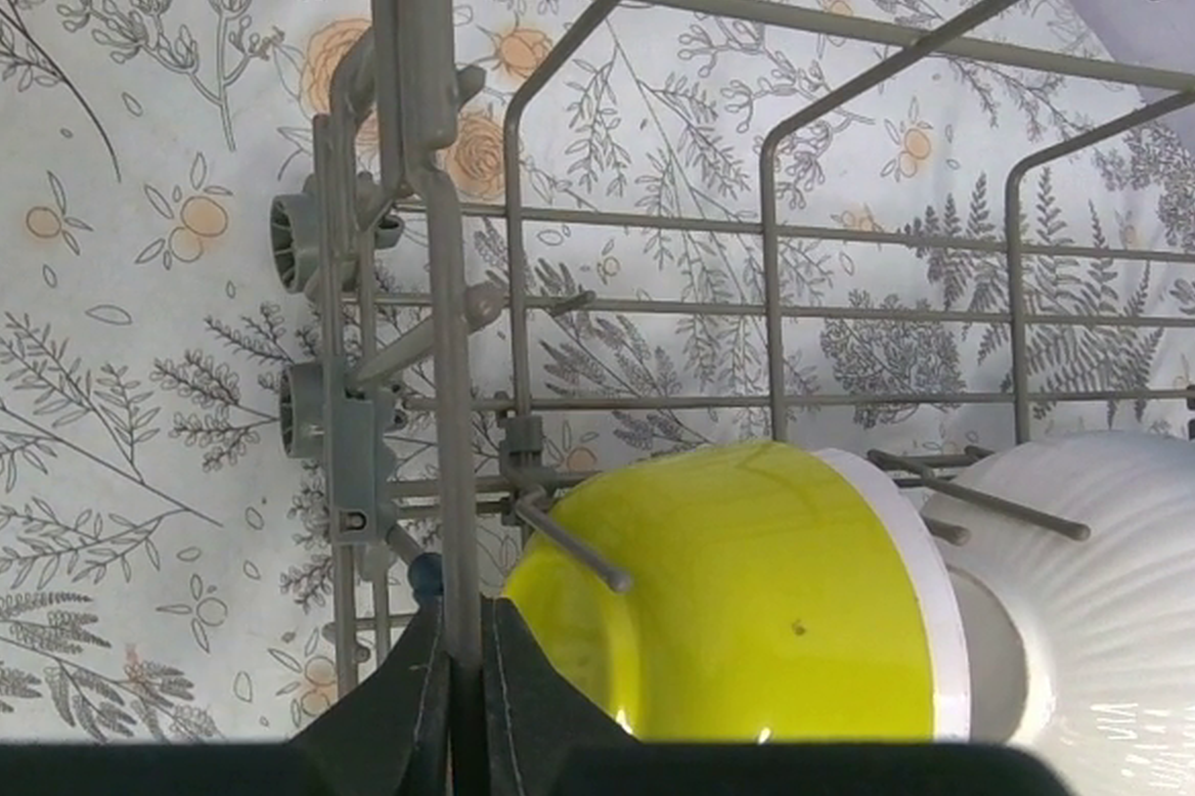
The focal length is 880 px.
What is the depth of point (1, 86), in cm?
23.4
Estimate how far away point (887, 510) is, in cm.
16.9
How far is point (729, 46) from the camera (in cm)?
31.3
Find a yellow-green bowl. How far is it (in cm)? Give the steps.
Location: (780, 633)
Edge pixels: (504, 591), (950, 591)
Size in pixels = 950 - 504 = 446 px
Physical size: about 8.6 cm
Depth = focal length * physical size / size in pixels = 880 * 8.6 / 446 = 17.0 cm
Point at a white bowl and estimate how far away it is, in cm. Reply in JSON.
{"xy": [1155, 633], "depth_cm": 19.3}
